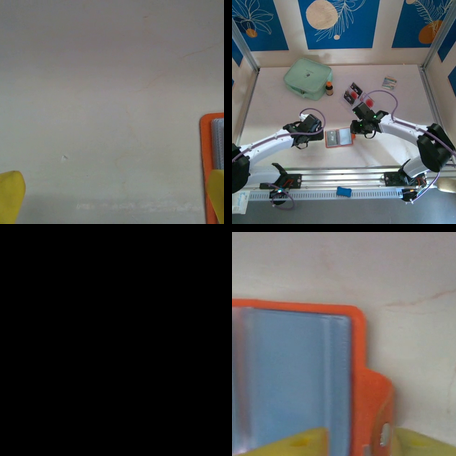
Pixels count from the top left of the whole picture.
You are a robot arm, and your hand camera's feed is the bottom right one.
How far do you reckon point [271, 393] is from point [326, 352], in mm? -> 44 mm.
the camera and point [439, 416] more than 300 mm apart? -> No.
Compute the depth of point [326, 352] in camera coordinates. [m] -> 0.144 m.
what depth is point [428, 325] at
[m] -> 0.133 m.
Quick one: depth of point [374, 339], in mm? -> 144 mm.
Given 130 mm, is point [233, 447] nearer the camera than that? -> No.
